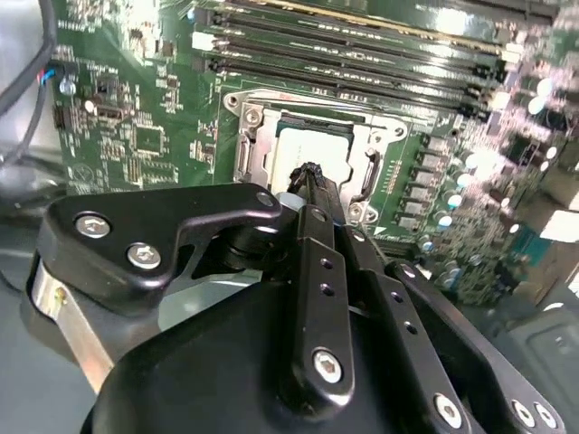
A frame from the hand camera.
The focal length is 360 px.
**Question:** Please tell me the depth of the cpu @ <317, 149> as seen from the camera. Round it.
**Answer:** 0.20 m

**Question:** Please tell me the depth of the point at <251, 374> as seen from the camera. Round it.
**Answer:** 0.07 m

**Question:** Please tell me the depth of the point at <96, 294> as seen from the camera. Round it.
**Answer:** 0.07 m

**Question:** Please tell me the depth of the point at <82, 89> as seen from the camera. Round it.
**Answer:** 0.19 m

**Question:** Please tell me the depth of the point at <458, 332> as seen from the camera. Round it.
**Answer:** 0.10 m

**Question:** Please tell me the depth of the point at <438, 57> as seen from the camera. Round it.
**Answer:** 0.18 m

